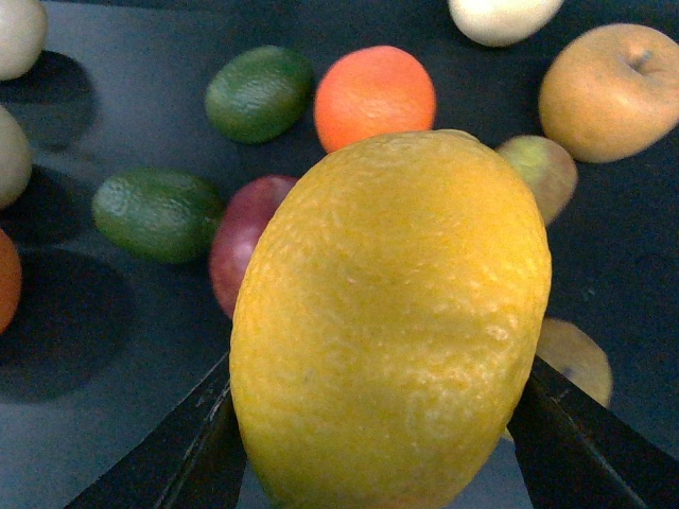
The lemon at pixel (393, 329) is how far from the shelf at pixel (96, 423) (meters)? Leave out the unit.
0.234
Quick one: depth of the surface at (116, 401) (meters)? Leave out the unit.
0.237
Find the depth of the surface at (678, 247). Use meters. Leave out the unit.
0.288
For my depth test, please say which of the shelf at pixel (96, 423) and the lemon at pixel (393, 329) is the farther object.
shelf
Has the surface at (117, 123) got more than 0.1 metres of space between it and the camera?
Yes
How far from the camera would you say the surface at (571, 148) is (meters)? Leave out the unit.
0.304
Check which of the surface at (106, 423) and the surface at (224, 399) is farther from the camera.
surface at (106, 423)
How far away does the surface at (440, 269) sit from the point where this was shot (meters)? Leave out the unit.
0.068
